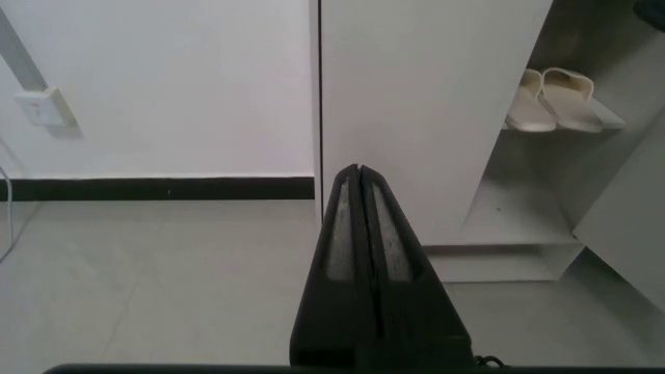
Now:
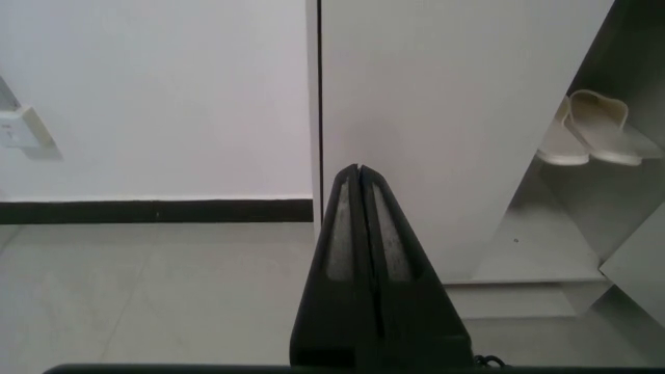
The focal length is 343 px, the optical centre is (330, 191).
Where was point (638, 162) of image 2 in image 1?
[599, 130]
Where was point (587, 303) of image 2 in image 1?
[563, 267]
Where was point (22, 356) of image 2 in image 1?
[51, 313]
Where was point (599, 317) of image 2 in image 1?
[574, 280]
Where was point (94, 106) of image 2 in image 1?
[114, 87]
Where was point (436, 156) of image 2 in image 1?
[420, 119]
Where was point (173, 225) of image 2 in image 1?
[183, 202]
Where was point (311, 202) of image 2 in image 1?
[312, 180]
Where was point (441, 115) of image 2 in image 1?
[422, 82]
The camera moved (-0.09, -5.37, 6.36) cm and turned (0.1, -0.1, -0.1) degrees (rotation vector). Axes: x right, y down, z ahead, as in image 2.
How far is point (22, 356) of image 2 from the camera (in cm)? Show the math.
In image 1: (51, 313)
Lens distortion: small
With the camera's turn undone = (51, 313) rotated by (-0.1, 0.1, 0.1) degrees = (52, 313)
Shift in y = 313 - 356 = -43 px
Pixels from centre = 313 - 191 = 122 px
Depth = (focal length × move down - pixels from centre × move ahead) / shift = (343 × (-5.37) - 122 × 6.36) / (-43) = (-1841.91 - 775.92) / (-43) = -2617.83 / (-43) = 60.9 cm
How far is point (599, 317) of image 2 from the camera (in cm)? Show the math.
In image 1: (574, 280)
Lens distortion: small
With the camera's turn undone = (574, 280) rotated by (-0.1, 0.1, 0.1) degrees = (575, 281)
Shift in y = 281 - 317 = -36 px
Pixels from centre = 281 - 191 = 90 px
Depth = (focal length × move down - pixels from centre × move ahead) / shift = (343 × (-5.37) - 90 × 6.36) / (-36) = (-1841.91 - 572.4) / (-36) = -2414.31 / (-36) = 67.1 cm
